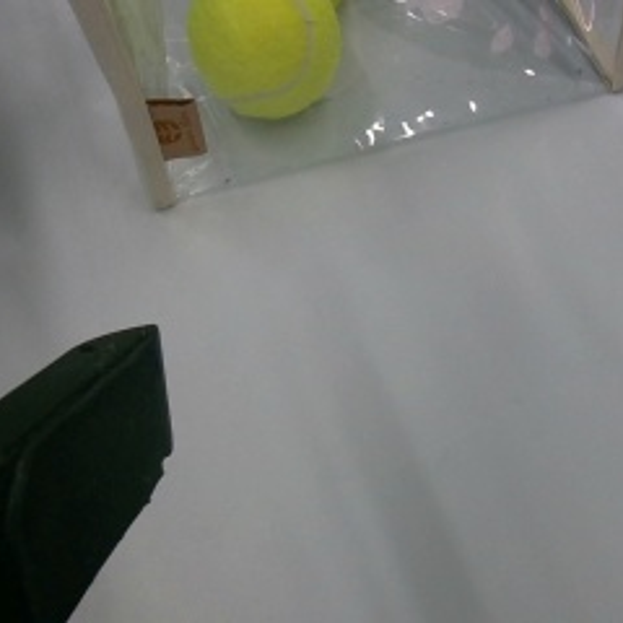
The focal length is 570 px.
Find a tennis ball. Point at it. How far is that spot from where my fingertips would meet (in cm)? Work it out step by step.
Where the fingertips would meet: pixel (438, 344), depth ≈ 11.2 cm
Tennis ball: pixel (266, 42), depth ≈ 23.2 cm
Forward = object depth − fingertip depth = 23.2 − 11.2 = 12.0 cm
Right of the fingertips ≈ -6.1 cm
Down from the fingertips ≈ -11.7 cm
Straight-line distance = √(forward² + right² + down²) = √(12.0² + (-6.1)² + (-11.7)²) = 17.8 cm
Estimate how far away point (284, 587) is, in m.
0.20
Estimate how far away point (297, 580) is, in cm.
20.2
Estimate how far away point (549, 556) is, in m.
0.21
